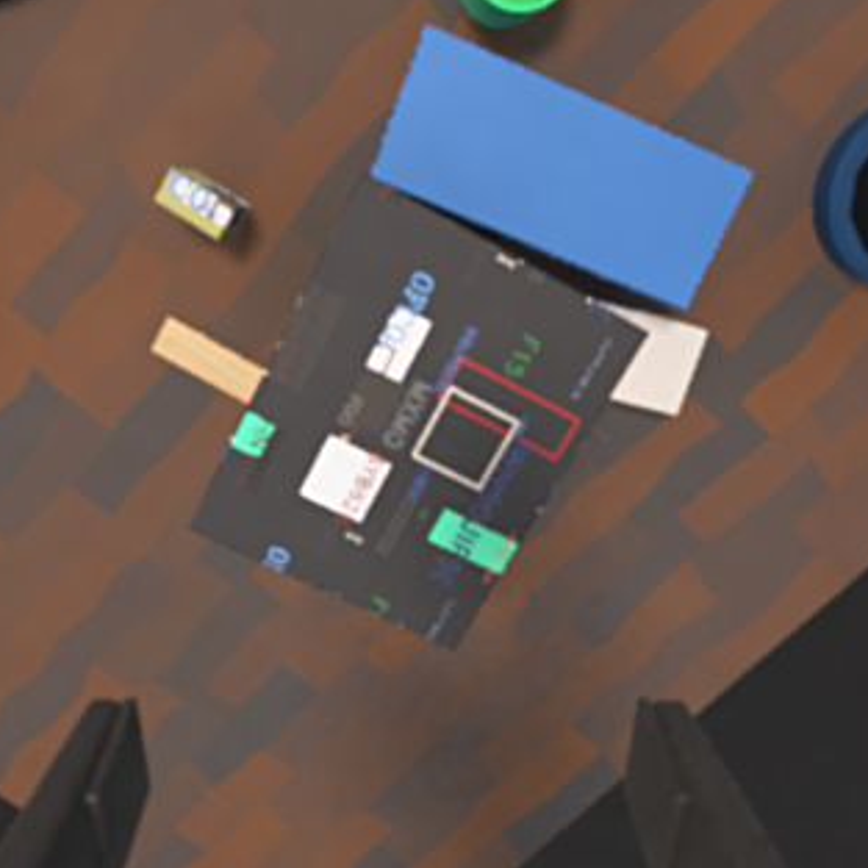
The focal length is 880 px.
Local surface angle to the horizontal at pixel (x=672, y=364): 0°
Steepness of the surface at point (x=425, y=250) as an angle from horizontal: 0°
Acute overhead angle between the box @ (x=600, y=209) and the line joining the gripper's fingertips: 22°
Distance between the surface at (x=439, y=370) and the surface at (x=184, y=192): 20.5 cm
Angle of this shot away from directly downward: 16°
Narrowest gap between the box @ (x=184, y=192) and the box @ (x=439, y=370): 4.1 cm
